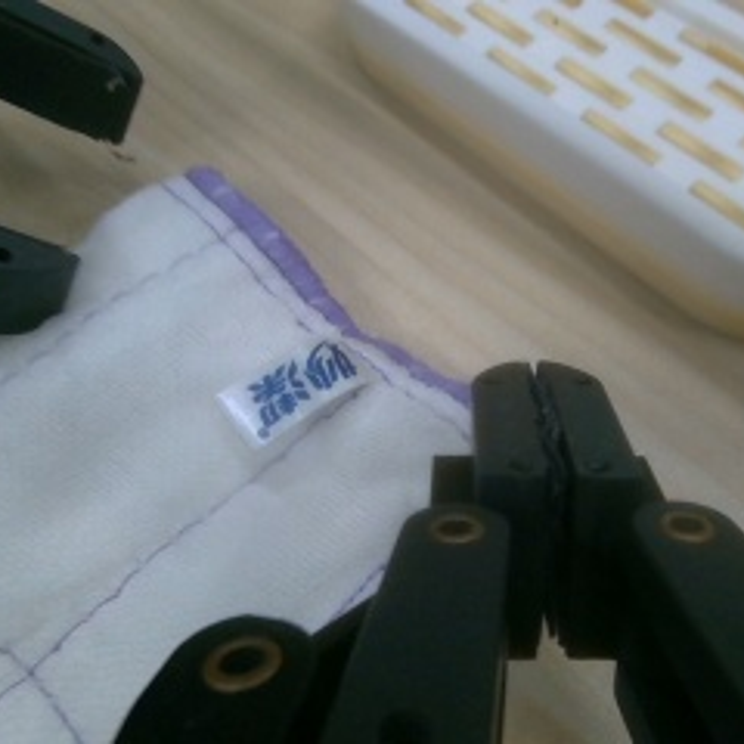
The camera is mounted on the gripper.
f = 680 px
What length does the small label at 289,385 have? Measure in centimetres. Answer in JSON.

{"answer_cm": 2.2}

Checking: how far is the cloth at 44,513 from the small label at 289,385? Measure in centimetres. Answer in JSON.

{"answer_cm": 5.8}

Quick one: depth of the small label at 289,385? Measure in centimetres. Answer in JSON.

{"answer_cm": 11.6}

